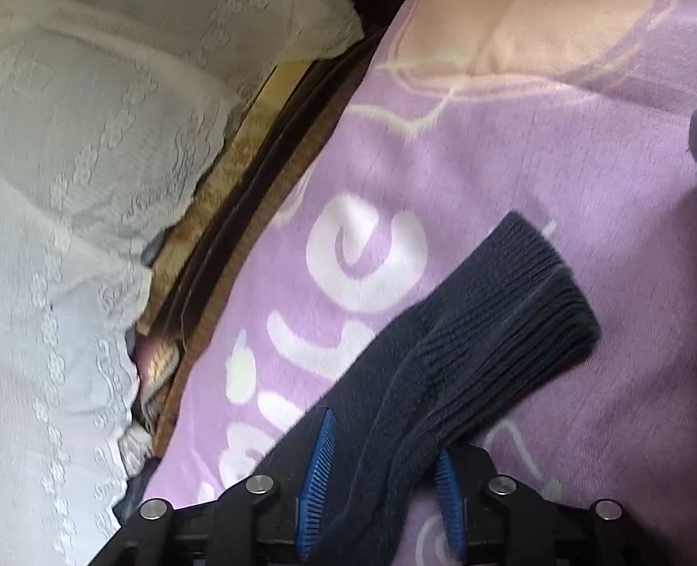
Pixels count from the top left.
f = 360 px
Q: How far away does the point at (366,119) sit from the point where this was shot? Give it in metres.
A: 0.151 metres
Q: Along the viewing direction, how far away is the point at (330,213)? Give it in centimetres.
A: 14.9 centimetres
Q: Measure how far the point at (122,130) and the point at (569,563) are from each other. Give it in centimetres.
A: 50.8 centimetres
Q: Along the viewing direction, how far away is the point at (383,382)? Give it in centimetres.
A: 10.7 centimetres
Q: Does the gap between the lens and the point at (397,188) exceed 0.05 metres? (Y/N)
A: Y
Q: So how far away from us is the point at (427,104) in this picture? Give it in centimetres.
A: 12.6 centimetres
